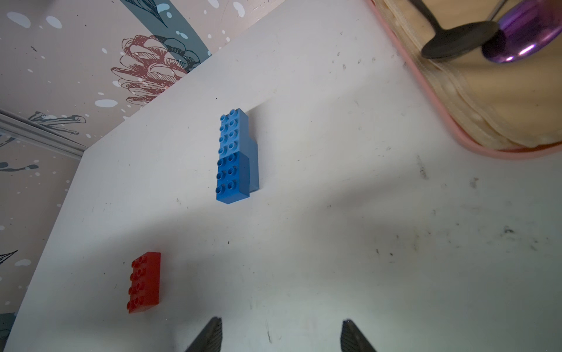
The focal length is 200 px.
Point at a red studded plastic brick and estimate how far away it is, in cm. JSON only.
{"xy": [143, 290], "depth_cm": 25.0}
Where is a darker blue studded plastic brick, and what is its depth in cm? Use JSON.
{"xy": [233, 175], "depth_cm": 19.9}
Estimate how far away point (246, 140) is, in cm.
22.1
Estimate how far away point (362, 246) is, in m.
0.159
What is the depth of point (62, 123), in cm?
53.0
